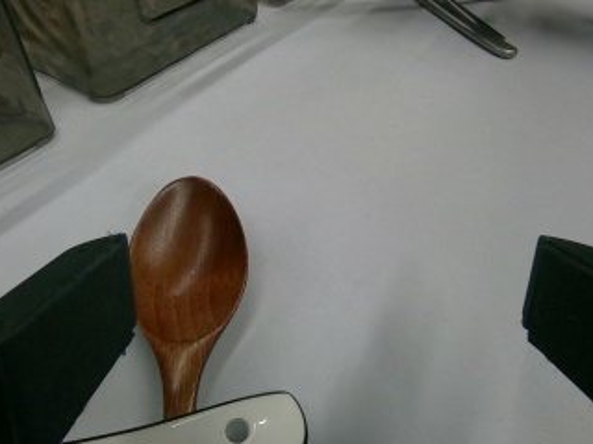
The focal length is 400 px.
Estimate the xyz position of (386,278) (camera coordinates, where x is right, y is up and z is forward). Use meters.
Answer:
(0.036, -0.023, 0.163)

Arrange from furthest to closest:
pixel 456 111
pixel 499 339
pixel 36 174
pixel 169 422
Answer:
pixel 456 111, pixel 36 174, pixel 499 339, pixel 169 422

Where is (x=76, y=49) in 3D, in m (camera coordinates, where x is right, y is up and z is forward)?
(-0.106, 0.084, 0.193)

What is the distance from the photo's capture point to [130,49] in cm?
20.8

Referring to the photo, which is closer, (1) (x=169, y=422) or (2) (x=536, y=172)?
(1) (x=169, y=422)

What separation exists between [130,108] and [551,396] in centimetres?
22.7

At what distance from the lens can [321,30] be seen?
0.301 metres

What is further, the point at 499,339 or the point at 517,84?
the point at 517,84

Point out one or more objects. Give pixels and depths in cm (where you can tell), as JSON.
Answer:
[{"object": "white spoon", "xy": [215, 428]}, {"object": "wooden spoon", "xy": [188, 269], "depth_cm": 14.1}]

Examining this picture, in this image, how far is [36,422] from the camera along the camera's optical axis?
0.060m

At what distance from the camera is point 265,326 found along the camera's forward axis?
0.143 m

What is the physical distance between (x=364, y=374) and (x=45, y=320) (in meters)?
0.104

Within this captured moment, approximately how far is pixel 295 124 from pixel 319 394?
0.143 m

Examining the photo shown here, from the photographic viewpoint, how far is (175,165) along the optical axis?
0.190 metres

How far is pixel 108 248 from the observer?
75 mm

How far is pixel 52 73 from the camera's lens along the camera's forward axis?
0.709ft

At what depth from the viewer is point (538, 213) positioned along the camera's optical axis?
0.653 feet

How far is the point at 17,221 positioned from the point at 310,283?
120 millimetres
